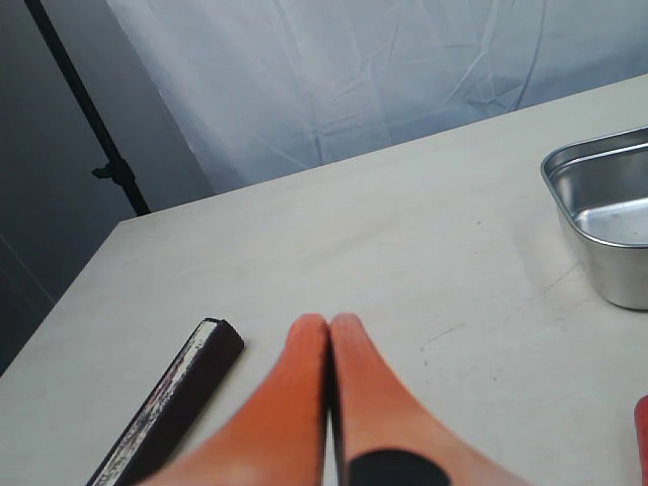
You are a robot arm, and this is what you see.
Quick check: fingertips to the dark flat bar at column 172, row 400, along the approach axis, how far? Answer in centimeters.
19.6 cm.
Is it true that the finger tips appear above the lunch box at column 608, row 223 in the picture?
No.
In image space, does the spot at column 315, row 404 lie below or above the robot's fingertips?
Below.
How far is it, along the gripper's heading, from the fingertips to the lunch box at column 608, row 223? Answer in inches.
11.3 in.
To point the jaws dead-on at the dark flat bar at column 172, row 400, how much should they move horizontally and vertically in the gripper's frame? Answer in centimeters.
Left by 11.1 cm and down by 17.9 cm.
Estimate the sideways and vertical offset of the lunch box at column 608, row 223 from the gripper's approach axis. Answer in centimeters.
Right by 23.4 cm and down by 7.6 cm.
